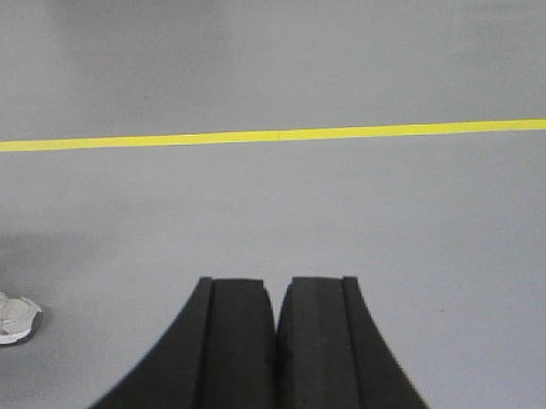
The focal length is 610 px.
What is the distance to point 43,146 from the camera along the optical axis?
6.071ft

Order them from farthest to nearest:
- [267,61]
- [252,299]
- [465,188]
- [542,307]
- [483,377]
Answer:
[267,61]
[465,188]
[542,307]
[483,377]
[252,299]

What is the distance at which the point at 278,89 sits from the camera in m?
2.016

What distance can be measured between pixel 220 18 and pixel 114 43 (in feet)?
1.471

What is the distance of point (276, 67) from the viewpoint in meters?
2.143

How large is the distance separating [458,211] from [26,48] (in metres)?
1.841

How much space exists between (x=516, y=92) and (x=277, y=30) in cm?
95.6

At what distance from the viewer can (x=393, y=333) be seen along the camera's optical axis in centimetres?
120.4

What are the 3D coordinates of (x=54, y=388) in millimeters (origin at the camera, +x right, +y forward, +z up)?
(-405, 1179, -339)

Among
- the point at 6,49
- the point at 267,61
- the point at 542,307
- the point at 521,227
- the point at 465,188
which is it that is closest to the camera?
the point at 542,307

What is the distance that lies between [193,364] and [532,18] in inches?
98.91

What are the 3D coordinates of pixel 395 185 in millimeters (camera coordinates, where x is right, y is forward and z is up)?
(314, 1571, 50)

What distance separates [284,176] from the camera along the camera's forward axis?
5.374ft

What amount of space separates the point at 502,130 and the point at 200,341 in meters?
1.762

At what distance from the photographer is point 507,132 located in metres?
1.711

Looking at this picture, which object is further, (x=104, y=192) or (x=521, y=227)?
(x=104, y=192)

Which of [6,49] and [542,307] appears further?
[6,49]

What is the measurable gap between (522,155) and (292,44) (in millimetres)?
1000

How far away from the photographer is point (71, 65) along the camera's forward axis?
2.286 m

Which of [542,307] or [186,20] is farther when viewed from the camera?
[186,20]

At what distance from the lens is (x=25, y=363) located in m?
1.230

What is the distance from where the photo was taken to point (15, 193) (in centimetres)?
167.2

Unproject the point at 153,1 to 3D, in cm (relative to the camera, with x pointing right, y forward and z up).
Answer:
(-53.7, 273.6, 91.4)
